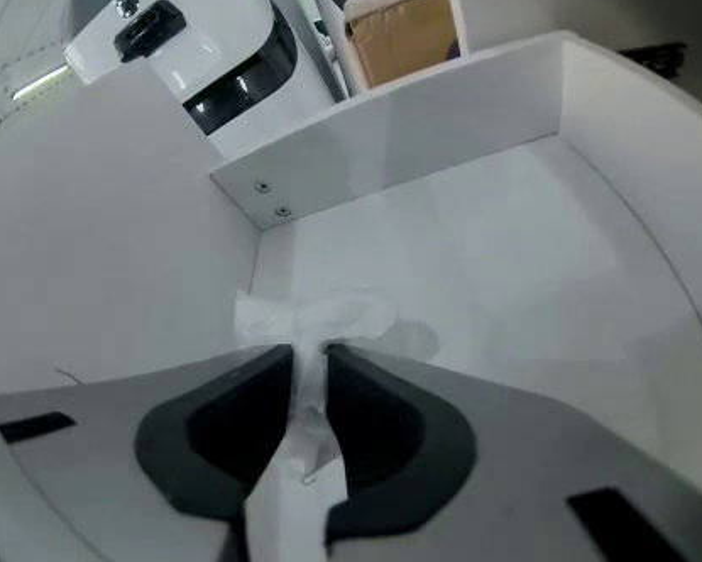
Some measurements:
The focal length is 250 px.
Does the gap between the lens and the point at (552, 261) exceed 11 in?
no

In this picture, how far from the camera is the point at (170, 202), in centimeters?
13.0 cm

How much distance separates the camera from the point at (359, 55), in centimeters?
20.7 cm

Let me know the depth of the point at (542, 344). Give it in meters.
0.127 m

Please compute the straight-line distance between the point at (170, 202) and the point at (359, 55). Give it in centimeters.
24.6 cm

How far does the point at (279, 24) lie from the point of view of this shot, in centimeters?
38.2 cm

